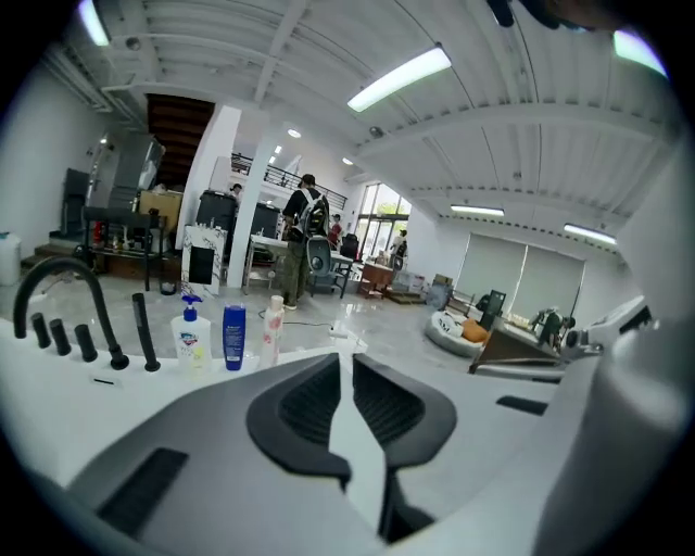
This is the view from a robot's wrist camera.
- range to pixel x=407, y=174: 3.08 m
- range to pixel x=357, y=292: 3.74 m
- range to pixel x=346, y=276: 3.11 m
- range to pixel x=445, y=223: 4.79 m
- range to pixel x=472, y=285: 4.23 m
